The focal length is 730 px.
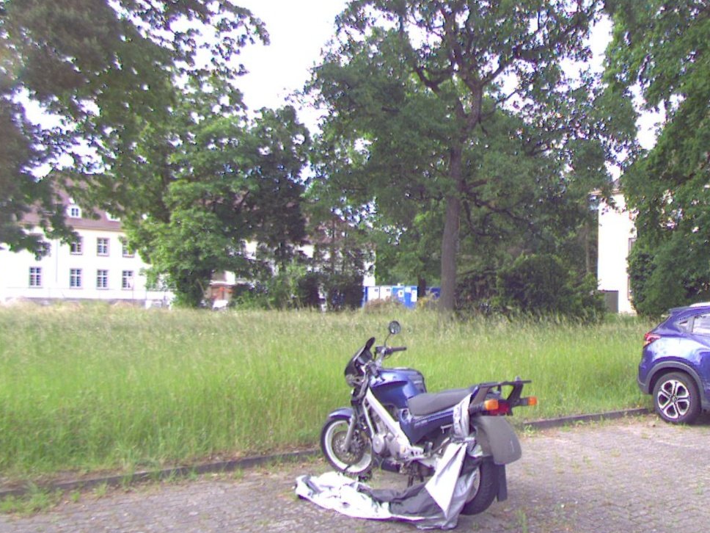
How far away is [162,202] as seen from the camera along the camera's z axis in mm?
52982

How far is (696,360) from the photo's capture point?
8684 millimetres

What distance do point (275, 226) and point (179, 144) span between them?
7.98 m

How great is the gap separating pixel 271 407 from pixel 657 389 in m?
5.17

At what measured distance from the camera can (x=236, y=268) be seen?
52.9 m

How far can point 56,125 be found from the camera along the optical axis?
2731 cm

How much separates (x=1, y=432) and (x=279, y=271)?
4083cm

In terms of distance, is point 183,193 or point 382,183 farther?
point 183,193

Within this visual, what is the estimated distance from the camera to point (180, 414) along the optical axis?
6.83 m

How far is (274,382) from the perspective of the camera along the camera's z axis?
23.3 ft

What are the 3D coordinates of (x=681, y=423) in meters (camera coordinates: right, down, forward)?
(4.13, 1.90, 8.71)

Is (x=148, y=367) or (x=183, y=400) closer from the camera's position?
(x=183, y=400)

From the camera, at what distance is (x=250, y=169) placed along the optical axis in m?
59.4

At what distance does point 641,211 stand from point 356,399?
29.9 metres

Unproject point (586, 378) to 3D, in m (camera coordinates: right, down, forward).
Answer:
(3.37, 1.56, 10.20)

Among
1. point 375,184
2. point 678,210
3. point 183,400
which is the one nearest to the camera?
point 183,400

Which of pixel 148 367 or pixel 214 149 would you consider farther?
pixel 214 149

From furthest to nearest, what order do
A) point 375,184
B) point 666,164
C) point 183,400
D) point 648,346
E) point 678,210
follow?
point 678,210, point 666,164, point 375,184, point 648,346, point 183,400

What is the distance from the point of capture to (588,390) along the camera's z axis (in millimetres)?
9859

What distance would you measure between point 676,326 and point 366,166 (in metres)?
17.4

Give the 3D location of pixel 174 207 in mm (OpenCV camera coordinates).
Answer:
(-11249, -3533, 48086)

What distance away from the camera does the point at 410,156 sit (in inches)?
1001

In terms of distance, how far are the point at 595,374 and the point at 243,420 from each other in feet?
18.3
